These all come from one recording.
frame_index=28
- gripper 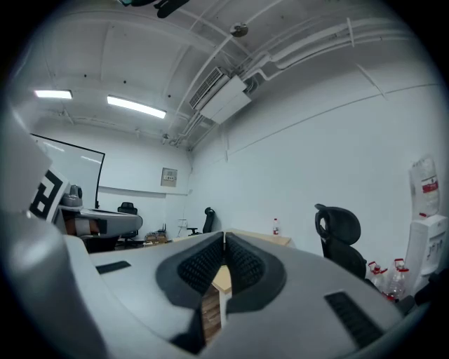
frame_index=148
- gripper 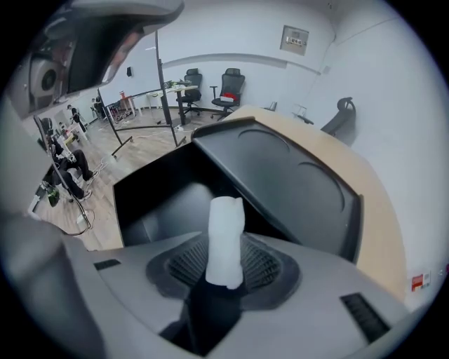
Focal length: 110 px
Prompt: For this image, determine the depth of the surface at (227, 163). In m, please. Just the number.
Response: 0.13

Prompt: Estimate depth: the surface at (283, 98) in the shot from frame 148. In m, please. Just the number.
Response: 1.80

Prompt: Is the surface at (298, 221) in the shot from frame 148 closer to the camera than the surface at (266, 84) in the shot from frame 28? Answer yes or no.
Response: Yes

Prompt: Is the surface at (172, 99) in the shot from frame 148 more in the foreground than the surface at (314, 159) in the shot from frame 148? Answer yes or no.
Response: No

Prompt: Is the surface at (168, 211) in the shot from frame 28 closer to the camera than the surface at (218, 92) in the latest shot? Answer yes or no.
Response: No

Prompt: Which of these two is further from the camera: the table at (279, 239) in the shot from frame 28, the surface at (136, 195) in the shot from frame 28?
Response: surface at (136, 195) in the shot from frame 28

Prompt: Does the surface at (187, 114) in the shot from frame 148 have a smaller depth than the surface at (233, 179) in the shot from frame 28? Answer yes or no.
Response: No

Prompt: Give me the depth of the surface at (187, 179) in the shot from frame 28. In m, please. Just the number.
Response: 3.50

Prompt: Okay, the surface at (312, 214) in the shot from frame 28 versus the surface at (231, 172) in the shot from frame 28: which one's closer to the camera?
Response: surface at (312, 214) in the shot from frame 28

